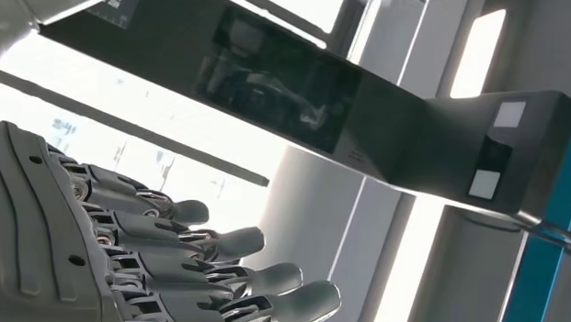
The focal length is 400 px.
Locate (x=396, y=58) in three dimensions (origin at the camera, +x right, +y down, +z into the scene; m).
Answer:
(0.698, -0.654, 2.558)

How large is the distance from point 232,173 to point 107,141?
0.730 meters

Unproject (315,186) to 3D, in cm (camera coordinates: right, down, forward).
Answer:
(16.7, 14.5, 230.0)

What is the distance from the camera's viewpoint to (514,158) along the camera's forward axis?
467 mm

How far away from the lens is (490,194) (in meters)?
0.476

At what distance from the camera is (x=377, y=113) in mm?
598

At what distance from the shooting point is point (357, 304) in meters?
2.333

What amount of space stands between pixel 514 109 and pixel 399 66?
2188 mm

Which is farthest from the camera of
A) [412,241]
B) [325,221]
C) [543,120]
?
[325,221]

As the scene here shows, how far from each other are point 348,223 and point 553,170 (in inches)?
75.47

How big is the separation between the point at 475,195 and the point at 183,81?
384 mm

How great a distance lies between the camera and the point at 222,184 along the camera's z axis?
232.0cm

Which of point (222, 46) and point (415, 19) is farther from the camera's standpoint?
point (415, 19)

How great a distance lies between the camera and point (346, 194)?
233.9 cm

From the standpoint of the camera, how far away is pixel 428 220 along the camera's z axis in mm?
1663

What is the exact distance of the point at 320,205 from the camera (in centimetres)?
230.3

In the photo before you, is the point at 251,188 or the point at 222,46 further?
the point at 251,188

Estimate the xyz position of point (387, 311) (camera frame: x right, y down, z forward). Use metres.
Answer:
(0.390, 0.582, 1.592)

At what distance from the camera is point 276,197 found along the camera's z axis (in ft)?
7.384

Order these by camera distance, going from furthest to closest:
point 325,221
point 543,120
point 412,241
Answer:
point 325,221 > point 412,241 > point 543,120

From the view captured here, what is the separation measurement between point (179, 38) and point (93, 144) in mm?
1860

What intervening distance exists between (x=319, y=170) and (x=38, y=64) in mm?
1658
